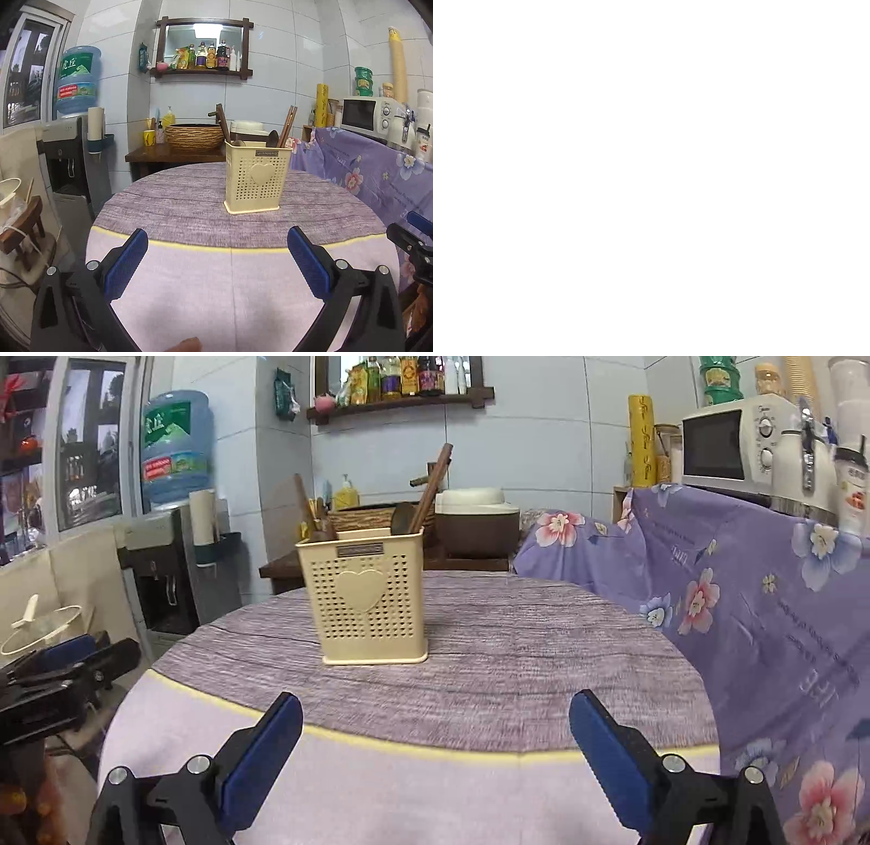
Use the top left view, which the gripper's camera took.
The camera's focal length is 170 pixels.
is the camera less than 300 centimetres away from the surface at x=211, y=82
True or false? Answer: True
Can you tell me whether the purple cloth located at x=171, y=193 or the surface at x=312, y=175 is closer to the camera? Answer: The purple cloth located at x=171, y=193
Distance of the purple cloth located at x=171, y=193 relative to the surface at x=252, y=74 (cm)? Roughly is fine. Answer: Approx. 117 centimetres
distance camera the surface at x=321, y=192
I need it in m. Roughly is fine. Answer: Approx. 0.51 metres
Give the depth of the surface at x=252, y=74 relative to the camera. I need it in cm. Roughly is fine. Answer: Approx. 118 centimetres
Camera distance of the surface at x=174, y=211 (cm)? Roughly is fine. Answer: Approx. 39 centimetres
